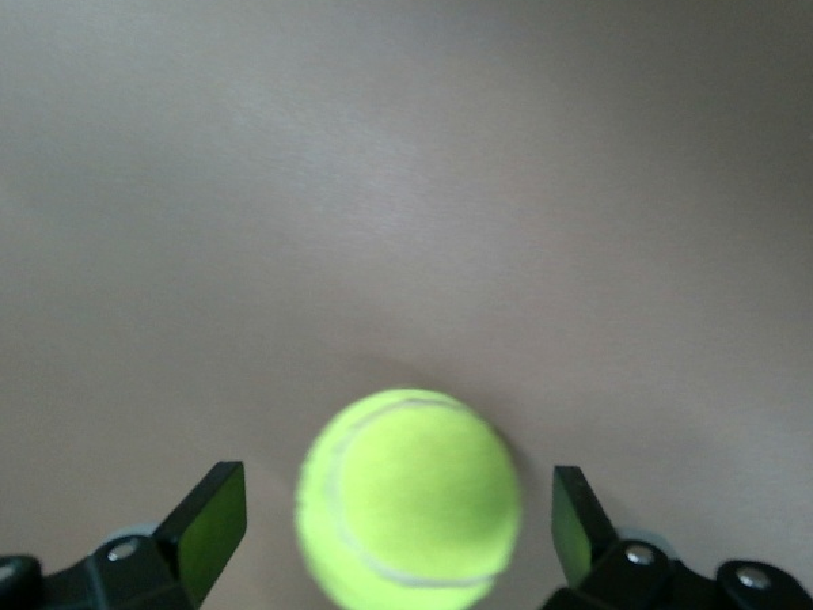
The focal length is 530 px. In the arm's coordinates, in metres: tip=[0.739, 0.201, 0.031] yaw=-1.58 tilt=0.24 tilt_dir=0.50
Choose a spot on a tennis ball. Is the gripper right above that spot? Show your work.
Tennis ball: at (409, 508)
Where the gripper would land: (414, 460)
Error right in the image ≈ -0.002 m
Error up in the image ≈ -0.016 m
Image right, in the arm's axes = (cos(yaw), sin(yaw)) = (cos(-1.58), sin(-1.58)) = (-0.009, -1.000)
Image up, in the arm's axes = (-sin(yaw), cos(yaw)) = (1.000, -0.009)
Move = error right × image right + error up × image up = -0.002 × (-0.009, -1.000) + (-0.016) × (1.000, -0.009) = (-0.016, 0.002) m
New position = tip + move = (0.739, 0.201) + (-0.016, 0.002) = (0.723, 0.203) m
Distance to move = √((-0.016)² + 0.002²) = 0.016 m
Lined up (within 0.02 m)? 0.016 < 0.02, so yes
